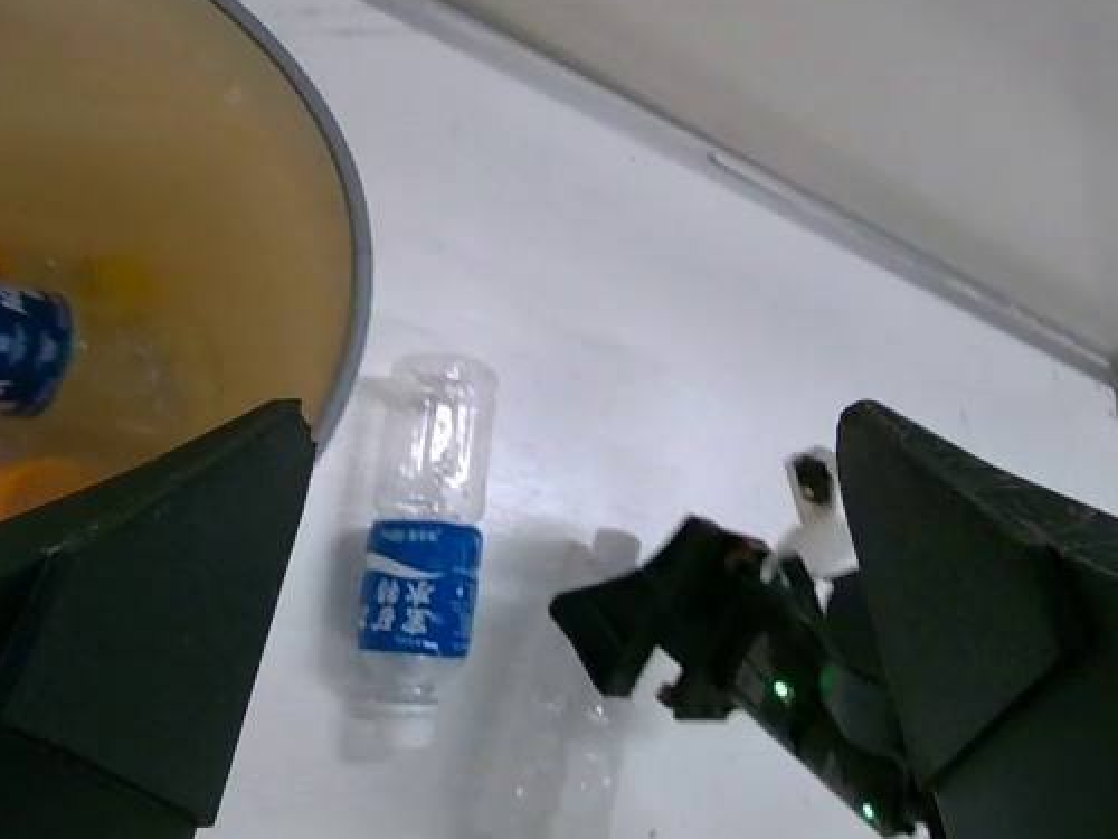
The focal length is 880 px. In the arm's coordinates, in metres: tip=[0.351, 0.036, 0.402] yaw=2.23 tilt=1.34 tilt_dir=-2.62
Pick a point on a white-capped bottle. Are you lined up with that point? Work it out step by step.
White-capped bottle: at (432, 466)
Going straight down, the gripper lands at: (216, 608)
Error right in the image ≈ 0.109 m
Error up in the image ≈ 0.089 m
Image right, in the arm's axes = (cos(yaw), sin(yaw)) = (cos(2.23), sin(2.23)) = (-0.612, 0.790)
Image up, in the arm's axes = (-sin(yaw), cos(yaw)) = (-0.790, -0.612)
Move = error right * image right + error up * image up = 0.109 * (-0.612, 0.790) + 0.089 * (-0.790, -0.612) = (-0.137, 0.032) m
New position = tip + move = (0.351, 0.036) + (-0.137, 0.032) = (0.214, 0.068) m
Distance to move = sqrt((-0.137)^2 + 0.032^2) = 0.141 m
Lined up (within 0.02 m)? 0.141 >= 0.02, so no
